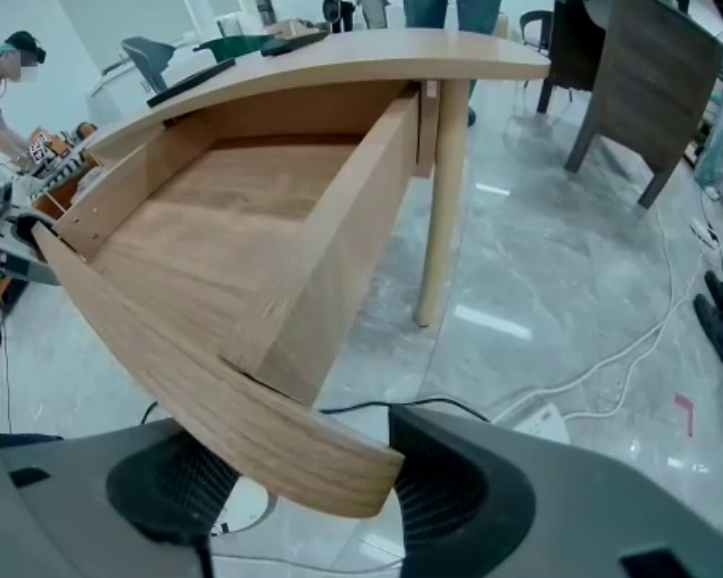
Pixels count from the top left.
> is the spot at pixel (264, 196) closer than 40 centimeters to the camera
Yep.
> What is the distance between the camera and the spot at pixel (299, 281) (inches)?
3.1 inches or so.
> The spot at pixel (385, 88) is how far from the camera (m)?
I'd estimate 0.212 meters.
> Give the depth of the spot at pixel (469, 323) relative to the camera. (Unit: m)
Roughly 0.508 meters.
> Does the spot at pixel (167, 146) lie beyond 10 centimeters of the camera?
Yep.
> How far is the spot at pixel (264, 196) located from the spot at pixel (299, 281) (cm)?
Just about 12.4 centimeters.
